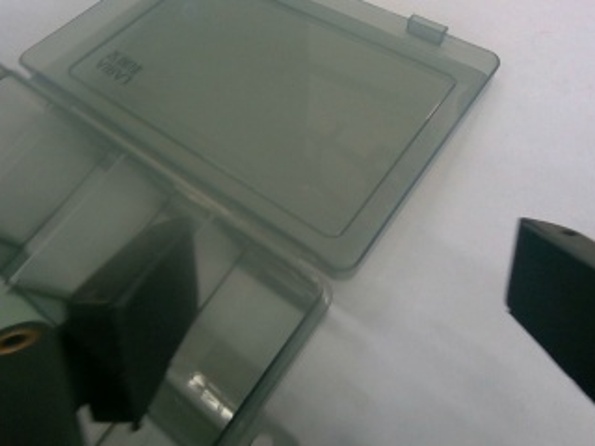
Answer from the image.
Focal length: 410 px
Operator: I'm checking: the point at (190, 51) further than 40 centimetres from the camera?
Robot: nope
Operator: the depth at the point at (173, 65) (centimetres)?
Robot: 23.1 centimetres
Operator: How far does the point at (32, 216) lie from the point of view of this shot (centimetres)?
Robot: 20.2 centimetres
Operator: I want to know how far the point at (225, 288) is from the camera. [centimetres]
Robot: 17.9 centimetres
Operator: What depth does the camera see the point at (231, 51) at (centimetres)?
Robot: 22.8 centimetres
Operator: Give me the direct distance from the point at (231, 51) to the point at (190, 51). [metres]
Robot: 0.025 metres
